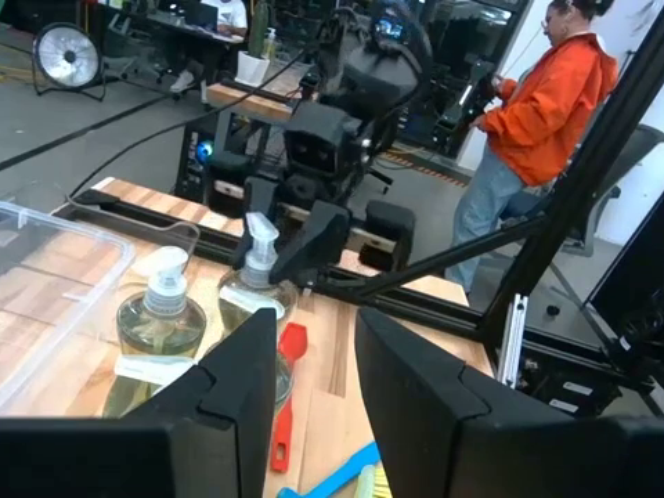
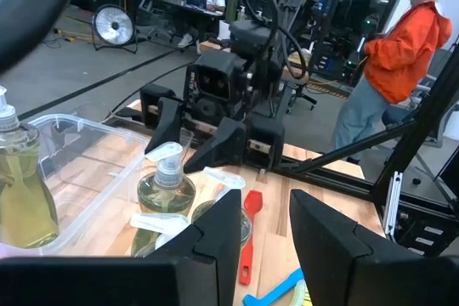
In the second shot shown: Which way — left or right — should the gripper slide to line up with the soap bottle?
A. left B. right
A
